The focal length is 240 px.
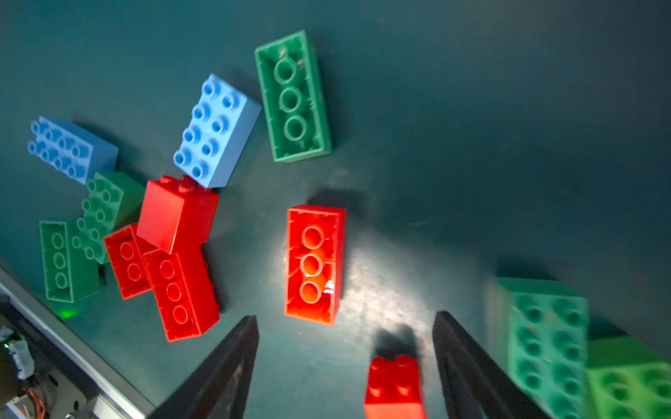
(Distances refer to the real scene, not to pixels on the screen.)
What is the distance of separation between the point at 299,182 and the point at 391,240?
72 millimetres

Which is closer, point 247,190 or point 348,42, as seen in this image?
point 348,42

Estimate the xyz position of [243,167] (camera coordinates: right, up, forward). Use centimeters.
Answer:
(-6.9, 1.9, 17.5)

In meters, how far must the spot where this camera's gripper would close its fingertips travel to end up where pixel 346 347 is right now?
0.088

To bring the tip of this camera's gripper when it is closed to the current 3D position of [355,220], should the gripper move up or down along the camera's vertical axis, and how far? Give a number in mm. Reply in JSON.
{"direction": "up", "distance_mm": 35}

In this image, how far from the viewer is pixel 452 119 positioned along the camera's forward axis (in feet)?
0.458

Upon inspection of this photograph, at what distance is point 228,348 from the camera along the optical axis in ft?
0.240

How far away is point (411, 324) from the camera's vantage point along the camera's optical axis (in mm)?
154

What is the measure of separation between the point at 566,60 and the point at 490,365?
14.9cm

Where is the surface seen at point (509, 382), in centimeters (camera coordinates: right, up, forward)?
(4.5, -4.6, 6.2)

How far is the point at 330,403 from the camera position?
172mm

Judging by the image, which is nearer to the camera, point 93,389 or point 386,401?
point 386,401

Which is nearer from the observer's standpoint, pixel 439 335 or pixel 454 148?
pixel 439 335

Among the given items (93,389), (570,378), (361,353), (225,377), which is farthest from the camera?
(93,389)

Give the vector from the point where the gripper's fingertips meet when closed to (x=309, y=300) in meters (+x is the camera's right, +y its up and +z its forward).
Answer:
(-0.015, -0.009, 0.047)

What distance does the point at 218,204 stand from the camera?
18.2cm

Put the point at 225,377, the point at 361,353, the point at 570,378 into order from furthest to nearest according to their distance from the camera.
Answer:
1. the point at 361,353
2. the point at 570,378
3. the point at 225,377

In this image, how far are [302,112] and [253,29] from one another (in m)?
0.075

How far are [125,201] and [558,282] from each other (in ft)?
0.973

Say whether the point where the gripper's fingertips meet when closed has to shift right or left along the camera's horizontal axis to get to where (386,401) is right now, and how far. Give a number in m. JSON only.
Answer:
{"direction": "right", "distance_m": 0.029}

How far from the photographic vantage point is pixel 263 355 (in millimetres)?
182

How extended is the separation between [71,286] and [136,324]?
0.191 feet

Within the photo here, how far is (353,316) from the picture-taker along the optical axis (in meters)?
0.163

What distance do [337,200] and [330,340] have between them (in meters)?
0.094

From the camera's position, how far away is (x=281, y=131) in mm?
146

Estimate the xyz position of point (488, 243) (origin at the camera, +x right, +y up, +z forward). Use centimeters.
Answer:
(9.1, -2.7, 14.0)

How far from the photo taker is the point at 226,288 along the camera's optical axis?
187mm
